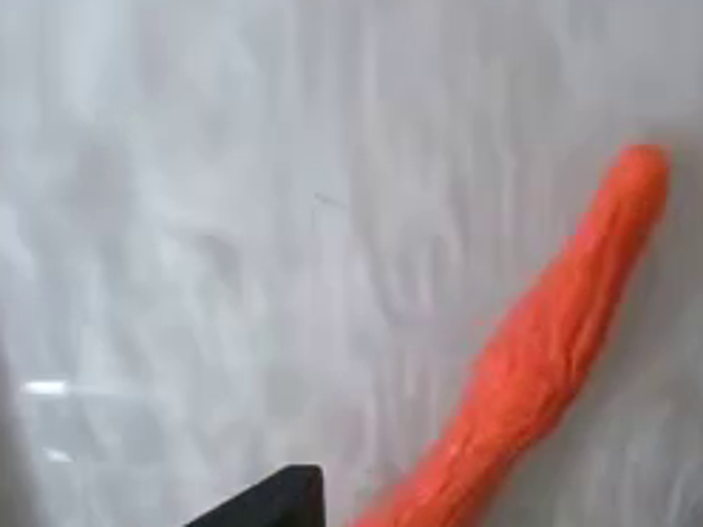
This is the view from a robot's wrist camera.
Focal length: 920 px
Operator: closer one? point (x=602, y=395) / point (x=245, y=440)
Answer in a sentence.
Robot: Out of point (x=602, y=395) and point (x=245, y=440), closest to the camera is point (x=602, y=395).
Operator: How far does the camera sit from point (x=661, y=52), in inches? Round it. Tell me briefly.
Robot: The photo places point (x=661, y=52) at a depth of 5 inches.
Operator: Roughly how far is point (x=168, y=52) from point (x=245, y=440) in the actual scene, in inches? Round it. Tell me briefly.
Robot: The Euclidean distance from point (x=168, y=52) to point (x=245, y=440) measures 3 inches.
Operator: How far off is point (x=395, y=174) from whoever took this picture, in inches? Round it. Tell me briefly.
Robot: The camera is separated from point (x=395, y=174) by 6 inches.
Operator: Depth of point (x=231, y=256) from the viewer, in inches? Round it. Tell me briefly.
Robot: The distance from the camera to point (x=231, y=256) is 7 inches.
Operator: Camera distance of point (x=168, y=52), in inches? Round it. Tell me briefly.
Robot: Point (x=168, y=52) lies at roughly 6 inches from the camera.
